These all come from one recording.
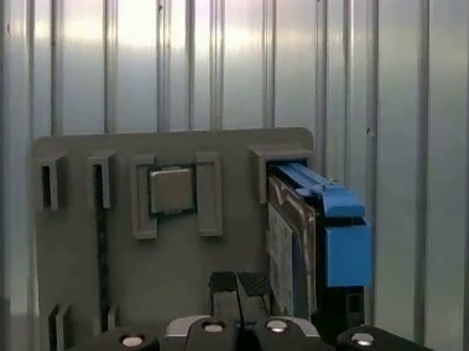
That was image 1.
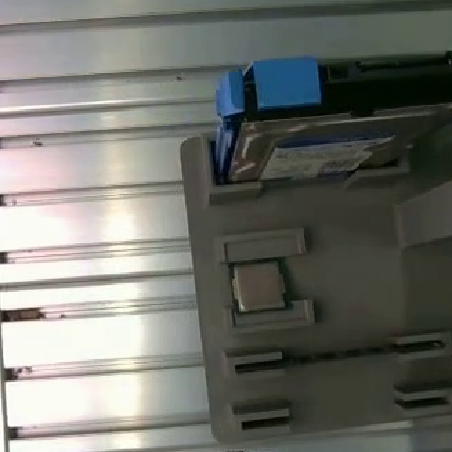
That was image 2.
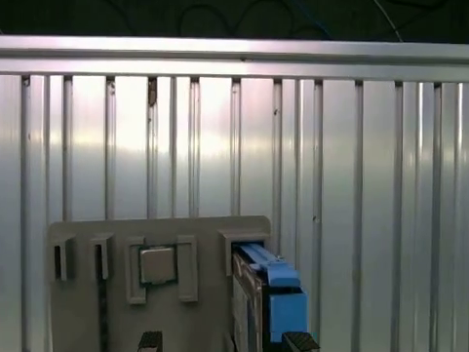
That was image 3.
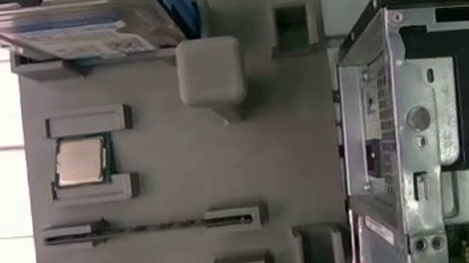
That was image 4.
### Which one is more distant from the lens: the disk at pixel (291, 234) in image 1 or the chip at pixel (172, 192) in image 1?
chip

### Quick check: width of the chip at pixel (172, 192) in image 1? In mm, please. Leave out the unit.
32

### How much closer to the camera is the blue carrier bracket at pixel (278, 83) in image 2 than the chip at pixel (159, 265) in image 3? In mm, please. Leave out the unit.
130

